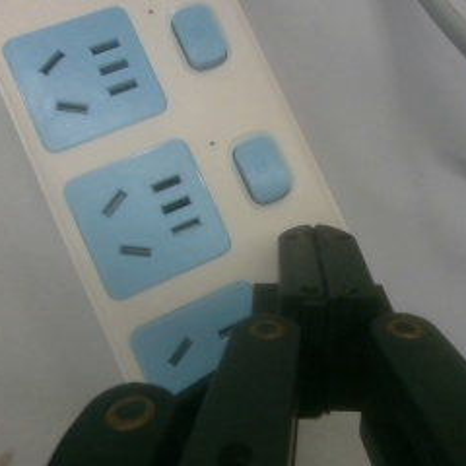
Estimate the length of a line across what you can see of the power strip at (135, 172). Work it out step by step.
Real size ≈ 6.8 cm
Edges: (53, 209), (285, 107)
Size in pixels = √((285 - 53)² + (209 - 107)²) = 253 px
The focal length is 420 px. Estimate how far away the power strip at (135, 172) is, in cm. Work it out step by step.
Distance = focal length × real size / size in pixels = 420 × 6.8 / 253 = 11.3 cm
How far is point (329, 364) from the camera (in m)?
0.08
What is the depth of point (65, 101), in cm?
11.2
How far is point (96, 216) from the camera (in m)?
0.11
